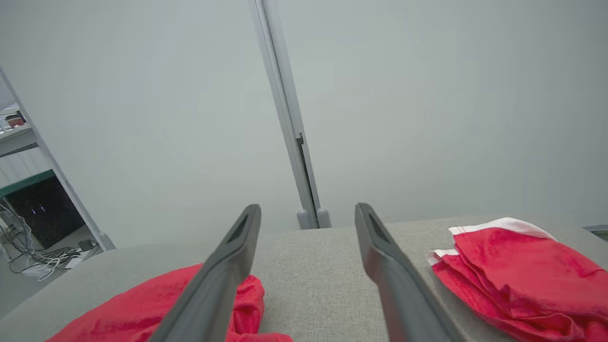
Of the two, the surface at (364, 327) and the surface at (137, 88), which one is farther back?
A) the surface at (137, 88)
B) the surface at (364, 327)

A

Of the two, the surface at (372, 49) and the surface at (261, 261), which one is farther back?
A) the surface at (261, 261)
B) the surface at (372, 49)

B

Of the two, the surface at (418, 165) and the surface at (126, 170), which one is farther back?
A) the surface at (126, 170)
B) the surface at (418, 165)

A

